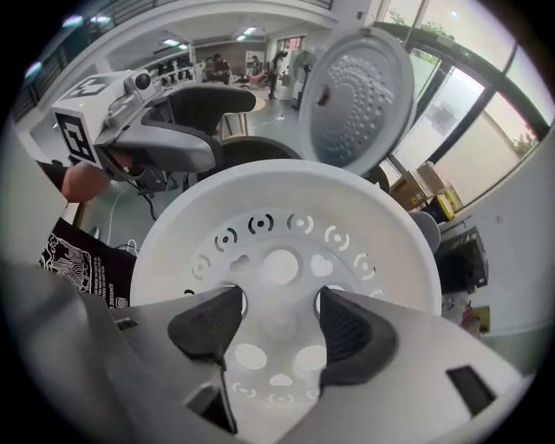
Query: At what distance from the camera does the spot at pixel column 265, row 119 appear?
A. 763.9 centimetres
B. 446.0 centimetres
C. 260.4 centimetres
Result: C.
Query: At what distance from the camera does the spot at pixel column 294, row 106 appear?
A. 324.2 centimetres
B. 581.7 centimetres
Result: A.
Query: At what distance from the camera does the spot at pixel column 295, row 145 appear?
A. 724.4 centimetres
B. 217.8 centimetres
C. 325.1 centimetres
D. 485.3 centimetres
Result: B.
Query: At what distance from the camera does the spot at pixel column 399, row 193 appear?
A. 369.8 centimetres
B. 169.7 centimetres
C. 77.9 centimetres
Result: B.
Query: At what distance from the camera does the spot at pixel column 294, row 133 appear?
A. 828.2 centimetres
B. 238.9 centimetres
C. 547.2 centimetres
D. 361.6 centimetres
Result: B.
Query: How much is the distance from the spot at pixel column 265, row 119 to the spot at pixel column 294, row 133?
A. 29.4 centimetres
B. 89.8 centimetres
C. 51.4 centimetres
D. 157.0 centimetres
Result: B.
